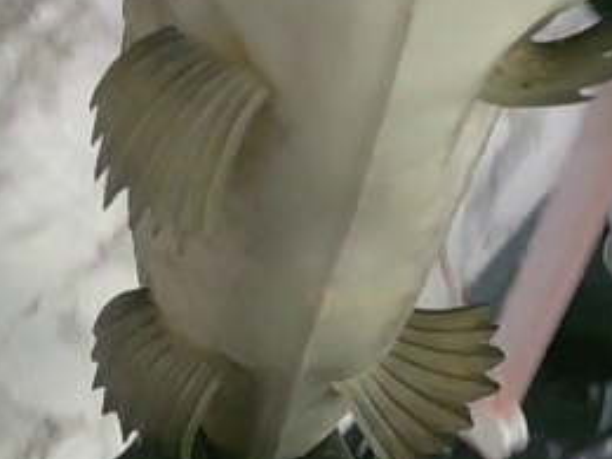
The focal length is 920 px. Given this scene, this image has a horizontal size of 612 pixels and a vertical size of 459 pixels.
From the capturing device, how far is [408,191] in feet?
0.311

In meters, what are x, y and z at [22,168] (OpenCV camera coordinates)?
(-0.108, -0.023, 0.352)

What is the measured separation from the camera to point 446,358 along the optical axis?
0.396 ft

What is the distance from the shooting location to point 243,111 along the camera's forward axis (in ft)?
0.298

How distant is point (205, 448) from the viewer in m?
0.117

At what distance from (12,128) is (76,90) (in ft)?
0.106

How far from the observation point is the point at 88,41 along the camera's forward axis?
0.374m

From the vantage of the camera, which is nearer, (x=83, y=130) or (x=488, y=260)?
(x=83, y=130)

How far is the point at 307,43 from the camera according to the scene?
86 millimetres

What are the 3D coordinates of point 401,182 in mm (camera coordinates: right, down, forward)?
(10, -5, 93)

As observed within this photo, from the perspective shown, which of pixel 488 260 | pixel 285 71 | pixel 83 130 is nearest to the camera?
pixel 285 71

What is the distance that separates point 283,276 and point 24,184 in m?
0.275

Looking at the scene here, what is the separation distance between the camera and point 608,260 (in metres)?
0.653

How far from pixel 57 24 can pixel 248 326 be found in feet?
0.951

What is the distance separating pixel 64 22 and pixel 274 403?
0.291 metres

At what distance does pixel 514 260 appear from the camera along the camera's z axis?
0.584 metres

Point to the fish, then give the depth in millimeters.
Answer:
(330,5), 83 millimeters
